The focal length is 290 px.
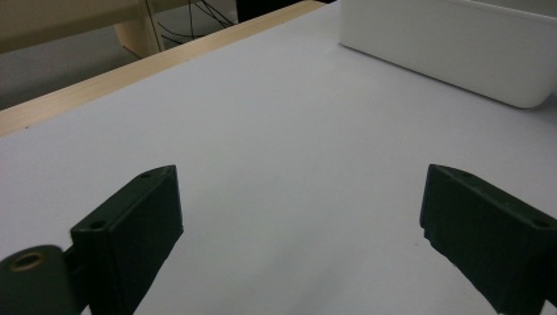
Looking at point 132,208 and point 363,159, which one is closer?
point 132,208

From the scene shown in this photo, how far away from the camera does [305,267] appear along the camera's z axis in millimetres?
195

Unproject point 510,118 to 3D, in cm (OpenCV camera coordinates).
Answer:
(25.4, -4.3, 30.9)

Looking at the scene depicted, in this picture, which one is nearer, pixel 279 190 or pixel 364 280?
pixel 364 280

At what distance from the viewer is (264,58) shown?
409 millimetres

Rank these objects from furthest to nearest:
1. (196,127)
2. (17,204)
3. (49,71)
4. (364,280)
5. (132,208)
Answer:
(49,71), (196,127), (17,204), (364,280), (132,208)

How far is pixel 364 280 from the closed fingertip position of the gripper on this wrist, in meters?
0.12

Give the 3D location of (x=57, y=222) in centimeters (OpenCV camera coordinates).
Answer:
(-16.7, 4.9, 21.3)

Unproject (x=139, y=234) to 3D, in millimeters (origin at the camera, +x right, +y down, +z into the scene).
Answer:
(-34, 19, 71)

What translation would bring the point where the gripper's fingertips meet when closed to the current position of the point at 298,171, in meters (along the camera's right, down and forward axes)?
(0.009, 0.005, 0.143)

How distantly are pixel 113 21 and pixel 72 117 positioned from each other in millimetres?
1401

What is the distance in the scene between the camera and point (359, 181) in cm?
24.9

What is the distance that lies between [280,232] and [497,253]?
0.15 meters

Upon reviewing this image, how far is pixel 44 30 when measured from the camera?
4.003 feet

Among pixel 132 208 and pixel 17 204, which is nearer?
pixel 132 208

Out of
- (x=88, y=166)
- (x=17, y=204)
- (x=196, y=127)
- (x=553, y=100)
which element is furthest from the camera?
(x=553, y=100)

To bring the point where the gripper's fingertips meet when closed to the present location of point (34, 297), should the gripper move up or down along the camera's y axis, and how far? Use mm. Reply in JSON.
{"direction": "down", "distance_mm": 16}

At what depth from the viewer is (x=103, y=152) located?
26.7cm

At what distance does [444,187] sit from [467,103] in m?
0.30

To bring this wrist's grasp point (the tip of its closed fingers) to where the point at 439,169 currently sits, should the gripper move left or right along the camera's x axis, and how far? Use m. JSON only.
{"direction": "right", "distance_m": 0.042}

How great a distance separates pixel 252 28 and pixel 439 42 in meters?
0.33

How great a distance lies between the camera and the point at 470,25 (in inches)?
11.83

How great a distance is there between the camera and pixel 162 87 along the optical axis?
0.35 m

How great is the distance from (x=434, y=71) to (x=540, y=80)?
10.1cm

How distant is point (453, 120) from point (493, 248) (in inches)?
11.04

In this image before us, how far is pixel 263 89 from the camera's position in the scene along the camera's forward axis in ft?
1.15

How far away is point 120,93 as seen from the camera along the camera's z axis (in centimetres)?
33.8
